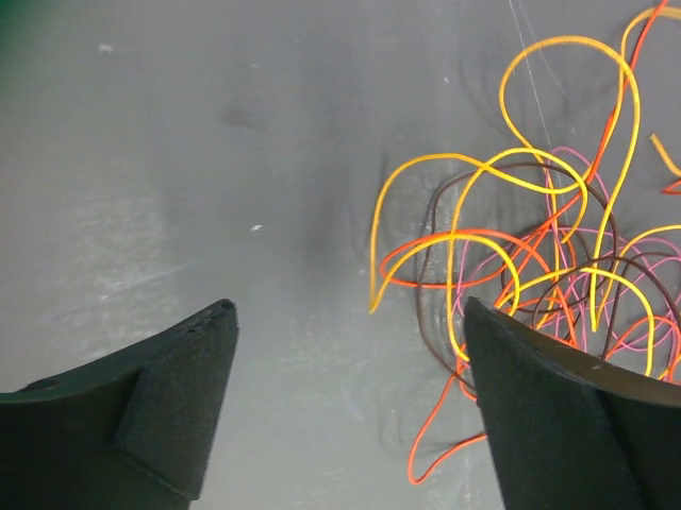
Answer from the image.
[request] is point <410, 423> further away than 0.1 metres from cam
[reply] Yes
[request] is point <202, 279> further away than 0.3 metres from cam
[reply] No
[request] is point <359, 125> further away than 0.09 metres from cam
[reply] Yes
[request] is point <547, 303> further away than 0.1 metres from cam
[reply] Yes
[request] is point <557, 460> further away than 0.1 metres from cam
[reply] No
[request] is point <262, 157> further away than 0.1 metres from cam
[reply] Yes
